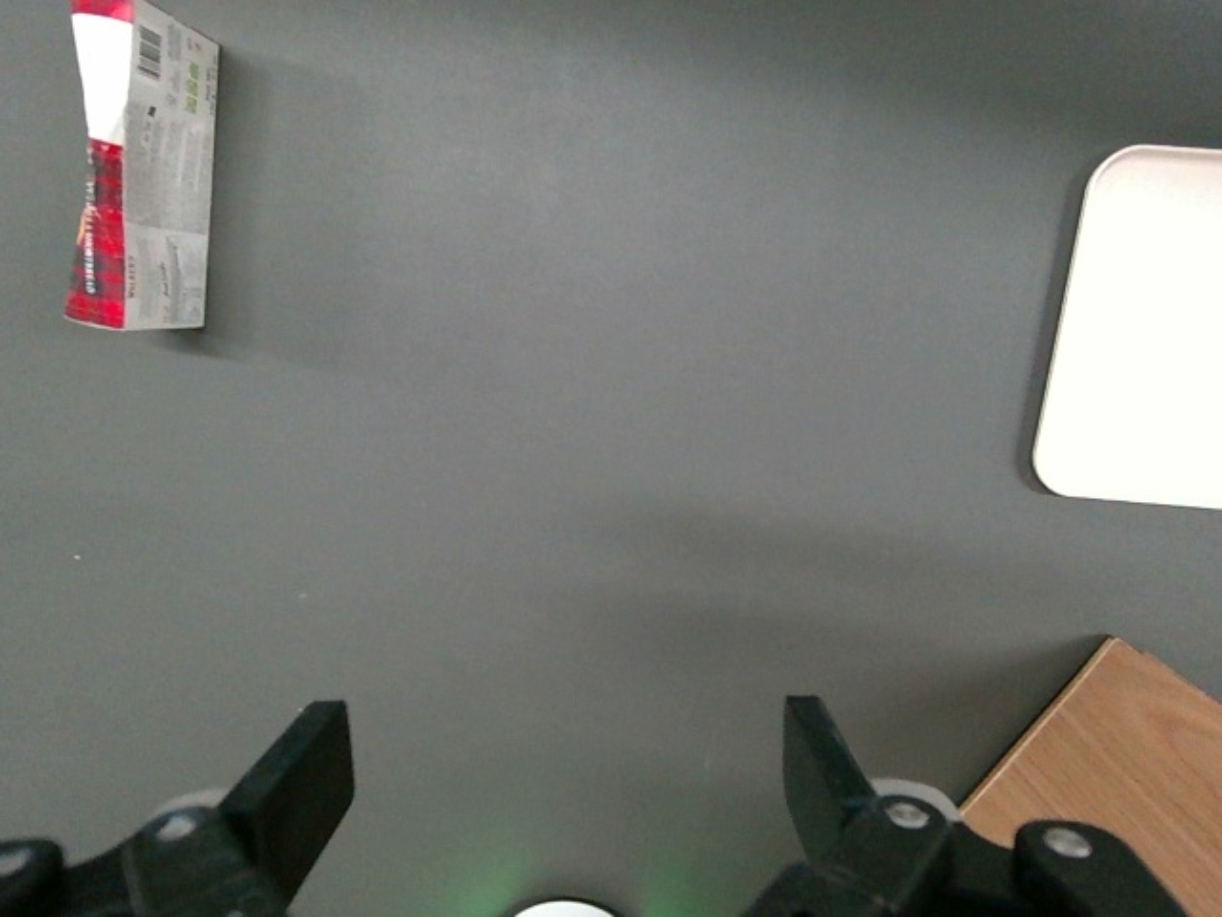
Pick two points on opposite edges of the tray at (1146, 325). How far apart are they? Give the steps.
Actual size ≈ 27.2 cm
Edge pixels: (1126, 148), (1126, 501)
Size in pixels = 501 − 148 = 353 px
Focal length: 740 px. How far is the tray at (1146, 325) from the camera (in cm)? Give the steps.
Depth = focal length × actual size ÷ size in pixels = 740 × 27.2 ÷ 353 = 57.0 cm
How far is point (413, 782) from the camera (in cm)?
68.0
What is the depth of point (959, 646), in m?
0.63
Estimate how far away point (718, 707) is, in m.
0.65
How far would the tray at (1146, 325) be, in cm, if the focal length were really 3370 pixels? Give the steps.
Depth = focal length × actual size ÷ size in pixels = 3370 × 27.2 ÷ 353 = 259.7 cm
